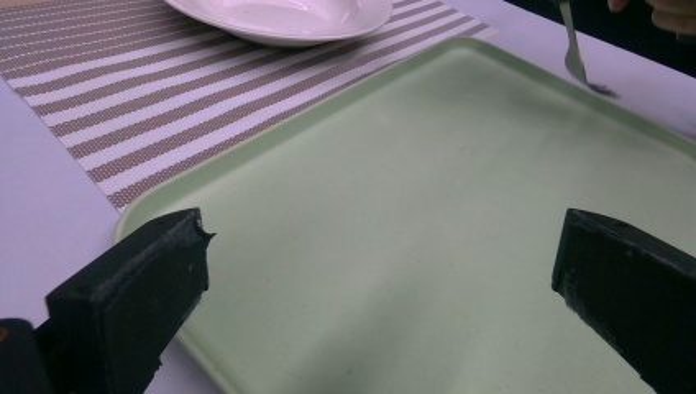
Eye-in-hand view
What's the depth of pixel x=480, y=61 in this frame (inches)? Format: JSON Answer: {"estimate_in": 14.2}
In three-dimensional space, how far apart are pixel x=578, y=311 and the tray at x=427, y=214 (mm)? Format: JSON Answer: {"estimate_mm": 134}
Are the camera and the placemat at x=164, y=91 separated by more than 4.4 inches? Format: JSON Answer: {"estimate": true}
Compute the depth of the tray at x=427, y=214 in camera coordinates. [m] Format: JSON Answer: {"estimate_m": 0.214}
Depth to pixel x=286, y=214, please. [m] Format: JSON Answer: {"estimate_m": 0.196}
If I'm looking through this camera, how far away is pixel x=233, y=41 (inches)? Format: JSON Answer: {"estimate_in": 12.1}
